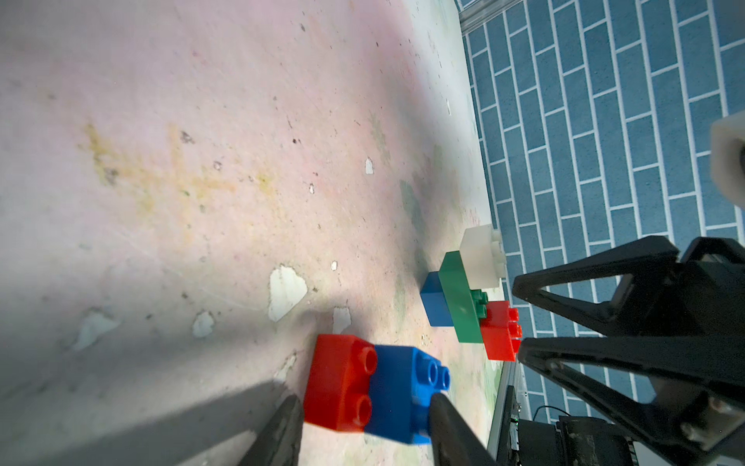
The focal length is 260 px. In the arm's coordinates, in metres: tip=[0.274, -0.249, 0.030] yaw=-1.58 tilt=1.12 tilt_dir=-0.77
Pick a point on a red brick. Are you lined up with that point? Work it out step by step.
Red brick: pixel (342, 383)
Going straight down, the gripper lands at: (364, 397)
Gap right in the image ≈ -0.010 m
Gap up in the image ≈ 0.006 m
Image right, in the arm's axes = (cos(yaw), sin(yaw)) = (cos(-1.58), sin(-1.58)) = (-0.009, -1.000)
Image up, in the arm's axes = (-sin(yaw), cos(yaw)) = (1.000, -0.009)
Move = gap right * image right + gap up * image up = -0.010 * (-0.009, -1.000) + 0.006 * (1.000, -0.009) = (0.006, 0.010) m
New position = tip + move = (0.274, -0.249) + (0.006, 0.010) = (0.280, -0.239) m
Distance to move = sqrt(0.006^2 + 0.010^2) = 0.012 m
Lined up (within 0.02 m)? 0.012 < 0.02, so yes
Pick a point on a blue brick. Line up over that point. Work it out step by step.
Blue brick: pixel (399, 391)
Going straight down, the gripper lands at: (364, 397)
Gap right in the image ≈ 0.004 m
Gap up in the image ≈ 0.003 m
Image right, in the arm's axes = (cos(yaw), sin(yaw)) = (cos(-1.58), sin(-1.58)) = (-0.009, -1.000)
Image up, in the arm's axes = (-sin(yaw), cos(yaw)) = (1.000, -0.009)
Move = gap right * image right + gap up * image up = 0.004 * (-0.009, -1.000) + 0.003 * (1.000, -0.009) = (0.003, -0.004) m
New position = tip + move = (0.274, -0.249) + (0.003, -0.004) = (0.277, -0.253) m
Distance to move = sqrt(0.003^2 + (-0.004)^2) = 0.005 m
Already lined up (within 0.02 m)? 0.005 < 0.02, so yes
